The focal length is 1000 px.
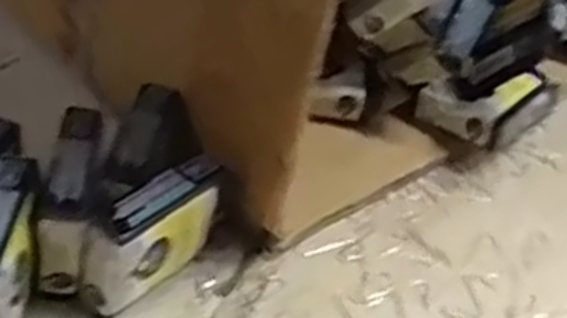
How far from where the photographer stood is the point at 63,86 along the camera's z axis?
1.865ft

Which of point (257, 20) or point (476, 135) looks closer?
point (257, 20)

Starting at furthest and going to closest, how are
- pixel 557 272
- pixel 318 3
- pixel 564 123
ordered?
pixel 564 123 > pixel 557 272 > pixel 318 3

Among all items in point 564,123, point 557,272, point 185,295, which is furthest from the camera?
point 564,123

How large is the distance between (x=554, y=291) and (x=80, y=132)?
0.805 feet

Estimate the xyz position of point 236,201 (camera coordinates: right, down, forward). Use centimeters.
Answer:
(-2.3, 2.1, 48.6)

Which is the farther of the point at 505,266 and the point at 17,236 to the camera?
the point at 505,266

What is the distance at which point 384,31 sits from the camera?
54.1 centimetres

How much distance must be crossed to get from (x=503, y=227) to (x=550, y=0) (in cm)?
12.2

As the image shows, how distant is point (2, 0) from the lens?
60.3 cm

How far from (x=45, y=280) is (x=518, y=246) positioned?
244 millimetres

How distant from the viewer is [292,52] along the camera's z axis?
0.423 meters

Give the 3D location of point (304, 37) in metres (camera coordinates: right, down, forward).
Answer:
(0.009, -0.050, 0.416)

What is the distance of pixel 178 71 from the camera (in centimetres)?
48.8

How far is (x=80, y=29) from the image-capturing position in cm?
54.3

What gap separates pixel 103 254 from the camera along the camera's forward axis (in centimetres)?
41.7

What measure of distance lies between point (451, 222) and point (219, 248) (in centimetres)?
12.8

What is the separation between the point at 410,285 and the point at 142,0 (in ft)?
0.631

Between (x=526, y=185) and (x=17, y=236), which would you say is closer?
(x=17, y=236)

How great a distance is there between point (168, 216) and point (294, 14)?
104mm

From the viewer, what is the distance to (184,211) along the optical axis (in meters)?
0.447

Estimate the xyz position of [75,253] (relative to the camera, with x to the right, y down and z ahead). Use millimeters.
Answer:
(-90, 41, 428)

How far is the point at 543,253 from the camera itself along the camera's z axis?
1.726 ft
